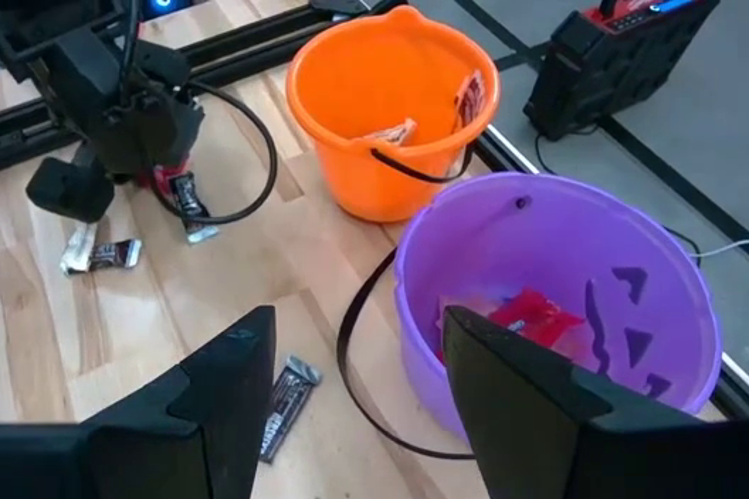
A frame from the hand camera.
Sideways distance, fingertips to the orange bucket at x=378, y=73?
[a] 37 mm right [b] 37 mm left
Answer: a
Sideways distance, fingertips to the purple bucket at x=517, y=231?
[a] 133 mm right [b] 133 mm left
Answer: a
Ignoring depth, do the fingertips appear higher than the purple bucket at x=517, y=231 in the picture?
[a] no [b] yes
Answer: a
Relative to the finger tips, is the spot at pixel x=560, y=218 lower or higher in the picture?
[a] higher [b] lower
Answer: a
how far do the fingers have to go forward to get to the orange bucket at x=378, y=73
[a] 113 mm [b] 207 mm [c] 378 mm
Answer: c
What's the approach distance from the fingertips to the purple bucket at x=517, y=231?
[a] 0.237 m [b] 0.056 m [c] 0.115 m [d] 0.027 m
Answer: a
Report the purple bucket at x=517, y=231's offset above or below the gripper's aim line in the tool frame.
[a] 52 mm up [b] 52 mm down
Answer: b
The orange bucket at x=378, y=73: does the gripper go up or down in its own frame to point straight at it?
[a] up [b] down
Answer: a
